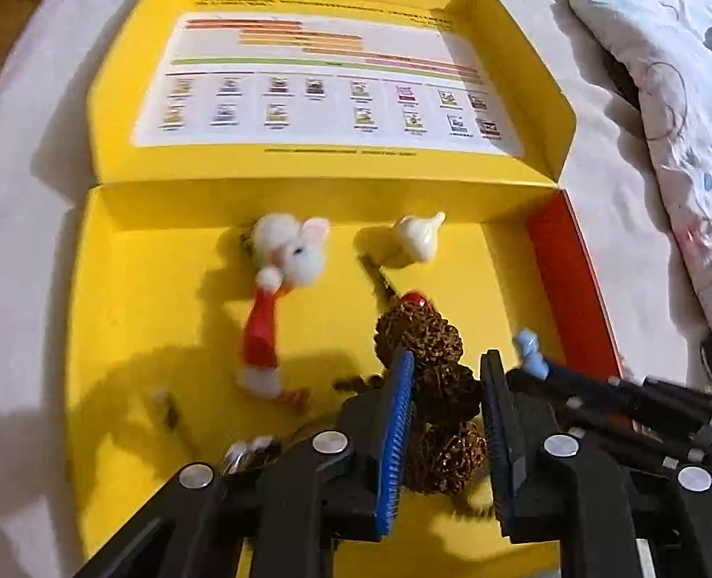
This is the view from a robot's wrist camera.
Point (242,122) and point (137,459): which one is nearer to the camera? point (137,459)
Point (617,28) and point (416,540): which one is nearer to the camera? point (416,540)
Point (587,307) and point (528,349): which one is nearer to the camera? point (528,349)
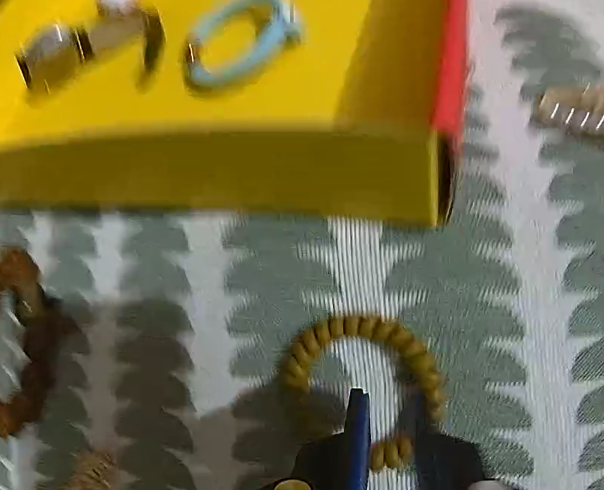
Point (220,294) and point (509,321): which one is nearer to the camera? point (509,321)
Point (166,211) and point (498,371): which one is nearer to the camera? point (498,371)
Point (278,258) and point (558,279): which one is nearer to the camera? point (558,279)
